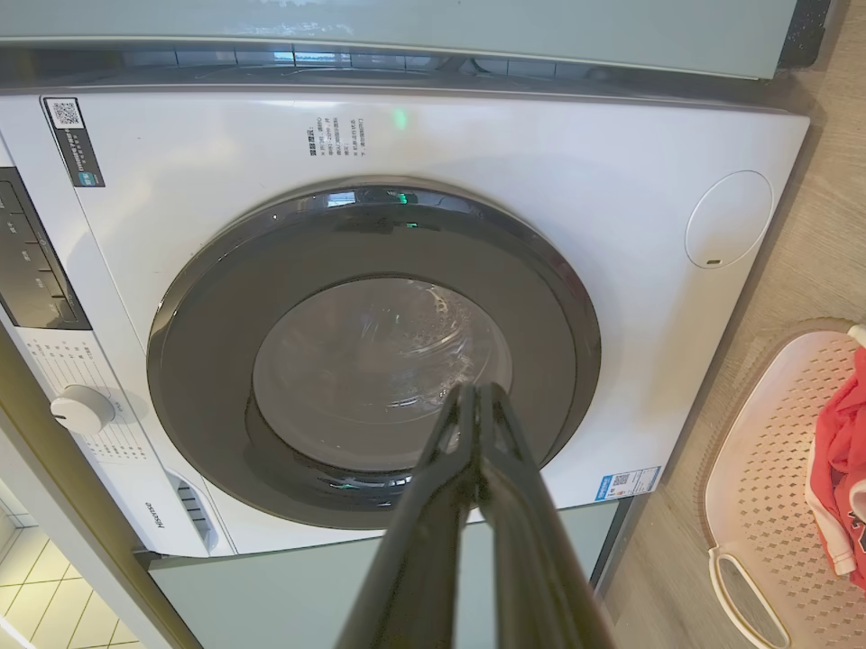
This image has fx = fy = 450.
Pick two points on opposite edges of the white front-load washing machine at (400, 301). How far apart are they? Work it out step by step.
Actual size ~ 81.3 cm
Endpoints: (8, 331), (746, 275)
Size in pixels = sqrt((746 - 8)**2 + (331 - 275)**2) = 740 px
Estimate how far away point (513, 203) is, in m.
0.44
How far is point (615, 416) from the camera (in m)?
0.63
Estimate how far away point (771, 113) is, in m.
0.45
